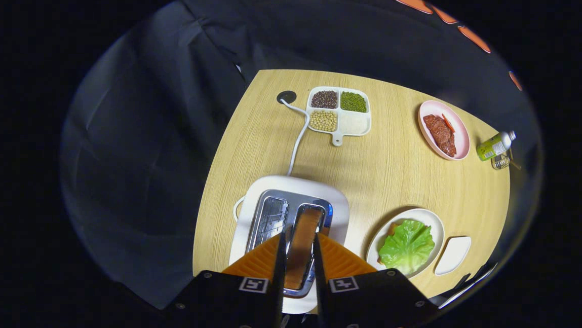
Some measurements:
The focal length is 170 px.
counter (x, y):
(391,172)
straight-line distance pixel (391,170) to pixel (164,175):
85.4 centimeters
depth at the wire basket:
wire basket not found
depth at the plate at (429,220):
25.6 centimeters
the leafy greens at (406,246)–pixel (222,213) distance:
43.1 centimeters
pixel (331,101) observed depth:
40.7 centimeters
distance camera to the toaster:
18.2 centimeters
